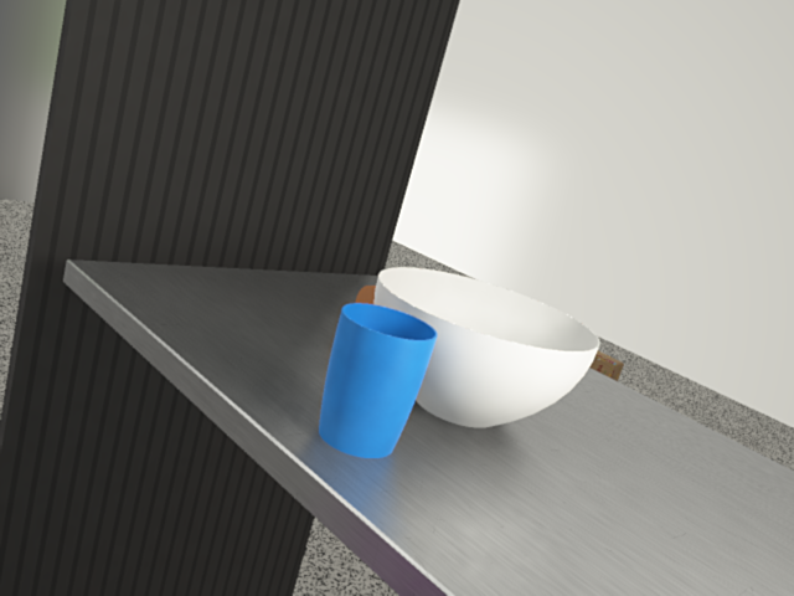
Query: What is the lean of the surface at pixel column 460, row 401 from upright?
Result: 40 deg
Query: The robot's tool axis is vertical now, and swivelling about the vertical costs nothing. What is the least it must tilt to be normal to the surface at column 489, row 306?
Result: 79 deg
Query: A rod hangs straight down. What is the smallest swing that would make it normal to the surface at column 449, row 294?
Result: 79 deg
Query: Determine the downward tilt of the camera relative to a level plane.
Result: 14 deg
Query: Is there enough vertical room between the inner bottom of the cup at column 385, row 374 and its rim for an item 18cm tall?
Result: no
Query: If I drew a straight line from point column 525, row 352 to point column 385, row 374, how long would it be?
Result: 13cm
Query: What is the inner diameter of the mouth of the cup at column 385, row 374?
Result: 8cm
